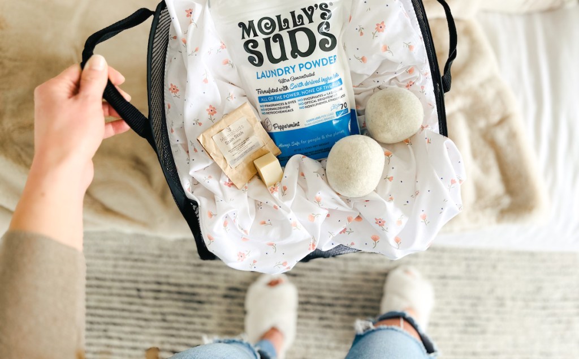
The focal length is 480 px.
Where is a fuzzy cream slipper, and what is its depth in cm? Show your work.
Location: (408, 294)
Endpoints: (388, 273), (430, 317)
Apparent size = √((430 − 388)² + (317 − 273)²) = 61 px
Real size ≈ 10.7 cm
Depth = focal length × real size ÷ apparent size = 480 × 10.7 ÷ 61 = 84.2 cm
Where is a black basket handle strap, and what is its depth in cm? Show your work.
Location: (111, 88)
Endpoints: (113, 24), (138, 135)
Apparent size = √((138 − 113)² + (135 − 24)²) = 114 px
Real size ≈ 12.2 cm
Depth = focal length × real size ÷ apparent size = 480 × 12.2 ÷ 114 = 51.4 cm
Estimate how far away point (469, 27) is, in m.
0.721
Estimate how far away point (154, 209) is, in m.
0.684
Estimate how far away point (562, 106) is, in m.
0.728
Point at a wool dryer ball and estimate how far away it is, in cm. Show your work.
Location: (355, 166)
Endpoints: (342, 195), (368, 137)
Apparent size = √((368 − 342)² + (195 − 137)²) = 64 px
Real size ≈ 7.4 cm
Depth = focal length × real size ÷ apparent size = 480 × 7.4 ÷ 64 = 55.5 cm
